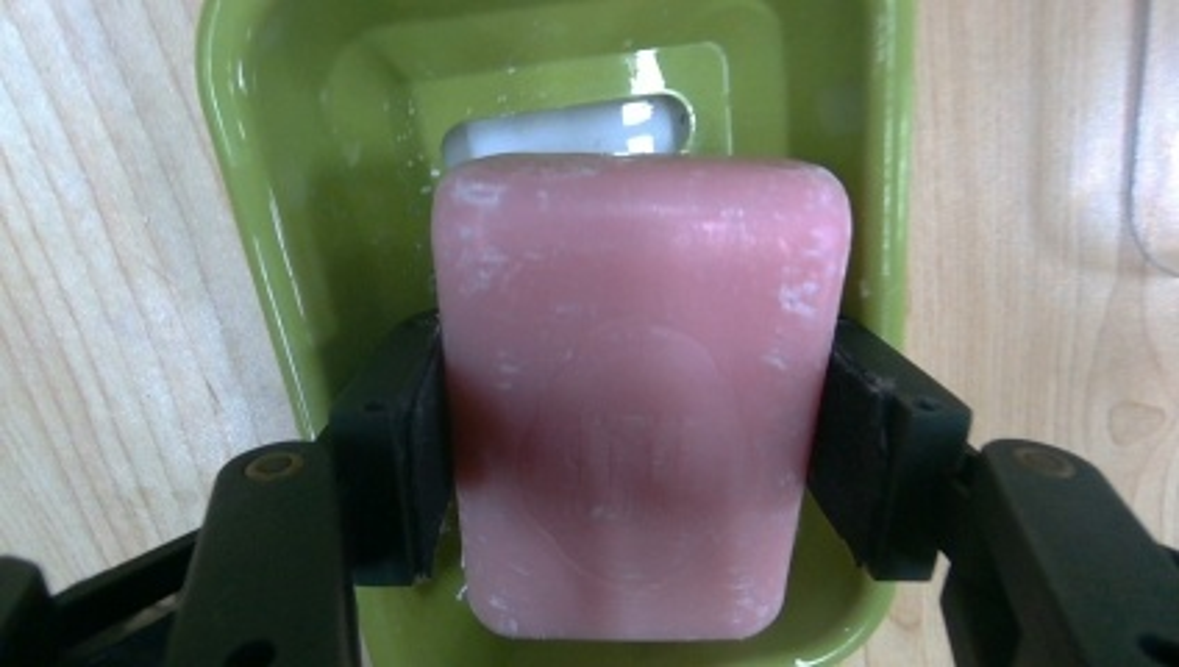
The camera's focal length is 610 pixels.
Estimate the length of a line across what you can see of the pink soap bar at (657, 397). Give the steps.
True span ≈ 4.5 cm
Edge pixels: (451, 397), (818, 397)
Span in the image = 818 − 451 = 367 px
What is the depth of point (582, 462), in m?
0.074
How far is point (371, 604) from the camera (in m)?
0.092
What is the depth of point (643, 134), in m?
0.104
